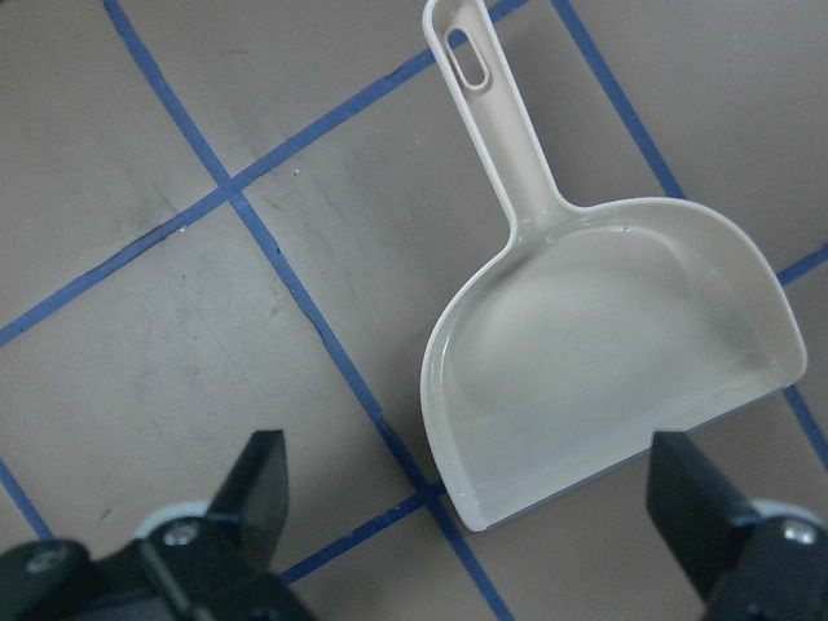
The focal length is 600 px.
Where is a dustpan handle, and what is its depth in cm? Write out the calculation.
Location: (479, 78)
Endpoints: (466, 125), (521, 100)
Size in pixels = sqrt((521 - 466)**2 + (125 - 100)**2) = 60 px
True size ~ 3.6 cm
Depth = focal length * true size / size in pixels = 600 * 3.6 / 60 = 36.0 cm
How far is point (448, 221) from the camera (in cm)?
39.2
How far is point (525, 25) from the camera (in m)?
0.386
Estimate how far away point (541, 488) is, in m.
0.387
